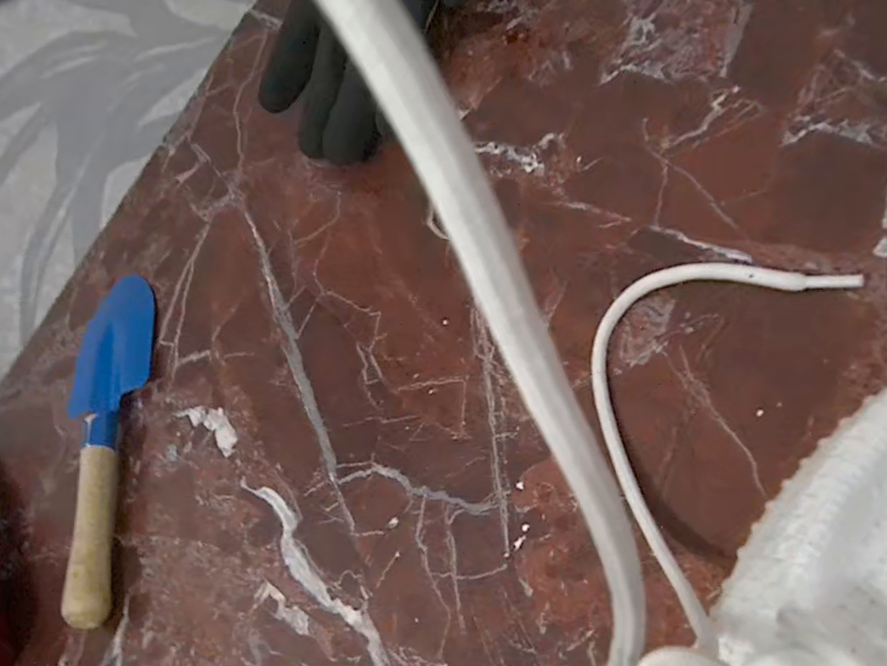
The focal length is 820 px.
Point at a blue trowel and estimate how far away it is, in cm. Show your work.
Position in the image: (114, 351)
Edge pixels: (70, 625), (128, 277)
Size in pixels = sqrt((128 - 70)^2 + (625 - 277)^2) = 353 px
Actual size: about 20.6 cm
Distance from the camera = focal length * actual size / size in pixels = 820 * 20.6 / 353 = 47.9 cm
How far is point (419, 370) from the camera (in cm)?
35.7
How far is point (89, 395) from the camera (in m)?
0.48
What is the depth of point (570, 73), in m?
0.37
